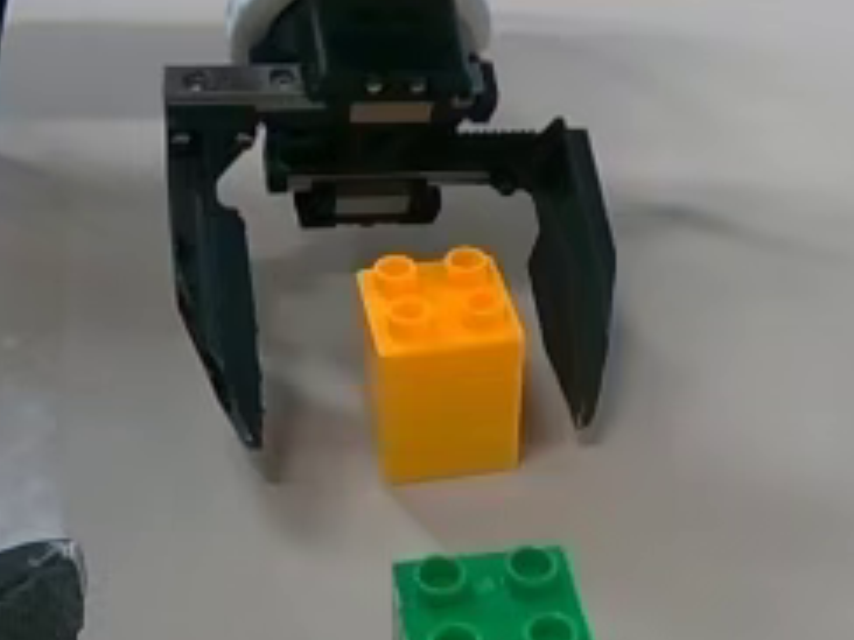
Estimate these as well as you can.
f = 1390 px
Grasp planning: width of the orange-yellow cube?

Something like 0.031 meters.

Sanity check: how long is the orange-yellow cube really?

Around 0.044 meters long.

